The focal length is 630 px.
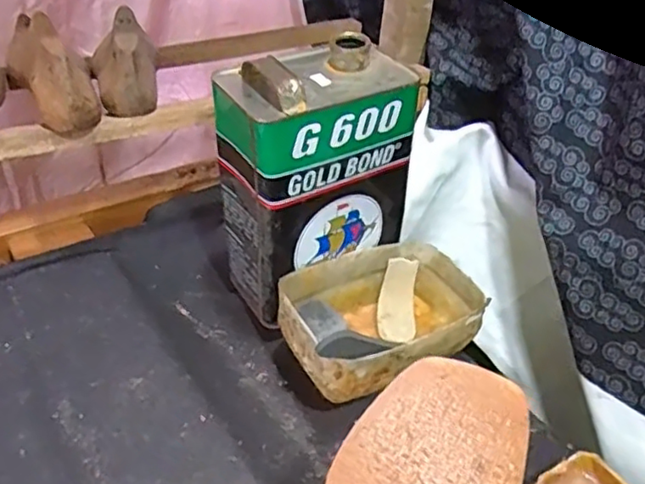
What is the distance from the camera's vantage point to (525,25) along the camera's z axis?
2.109ft

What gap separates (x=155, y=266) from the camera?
2.424 feet

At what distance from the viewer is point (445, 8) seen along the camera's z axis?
833 millimetres

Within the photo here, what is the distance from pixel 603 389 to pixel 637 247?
156 millimetres

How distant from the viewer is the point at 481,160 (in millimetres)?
822

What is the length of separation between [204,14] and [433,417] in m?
1.045

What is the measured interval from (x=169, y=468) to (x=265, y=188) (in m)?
0.240

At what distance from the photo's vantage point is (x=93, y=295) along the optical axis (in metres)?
0.675

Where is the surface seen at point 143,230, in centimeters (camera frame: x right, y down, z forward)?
(-21.9, -1.4, 77.5)

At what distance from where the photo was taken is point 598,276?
65.0cm

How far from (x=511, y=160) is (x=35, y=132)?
55.6 centimetres

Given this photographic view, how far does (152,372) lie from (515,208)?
0.495 meters

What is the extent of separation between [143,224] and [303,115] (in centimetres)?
34.4

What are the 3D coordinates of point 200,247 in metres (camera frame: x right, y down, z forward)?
(-0.148, 0.007, 0.771)

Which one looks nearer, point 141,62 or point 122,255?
point 141,62

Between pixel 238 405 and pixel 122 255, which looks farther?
pixel 122 255

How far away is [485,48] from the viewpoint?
814 millimetres

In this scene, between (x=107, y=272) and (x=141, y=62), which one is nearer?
(x=141, y=62)

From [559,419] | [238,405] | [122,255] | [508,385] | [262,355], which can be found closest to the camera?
[508,385]

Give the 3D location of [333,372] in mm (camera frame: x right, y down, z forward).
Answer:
(9, 109, 529)

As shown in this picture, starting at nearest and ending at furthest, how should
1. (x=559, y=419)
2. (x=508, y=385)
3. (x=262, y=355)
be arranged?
(x=508, y=385) → (x=262, y=355) → (x=559, y=419)

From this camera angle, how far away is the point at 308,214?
578 mm

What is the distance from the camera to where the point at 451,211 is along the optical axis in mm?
848
